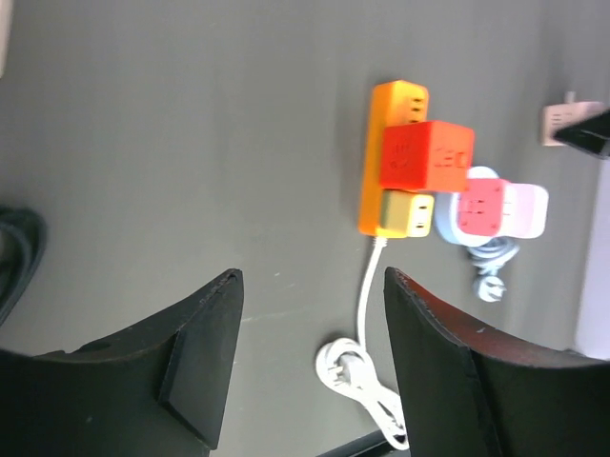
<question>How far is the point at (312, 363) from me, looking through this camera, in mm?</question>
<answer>approx. 402 millimetres</answer>
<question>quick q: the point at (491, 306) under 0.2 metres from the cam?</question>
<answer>no</answer>
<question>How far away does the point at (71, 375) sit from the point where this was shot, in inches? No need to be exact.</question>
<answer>approx. 2 inches</answer>
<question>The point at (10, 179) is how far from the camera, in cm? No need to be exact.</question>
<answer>approx. 25 centimetres</answer>
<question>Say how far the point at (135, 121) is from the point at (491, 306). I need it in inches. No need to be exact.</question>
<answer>approx. 21 inches</answer>
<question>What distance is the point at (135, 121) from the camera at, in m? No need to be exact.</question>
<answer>approx. 0.28 metres</answer>
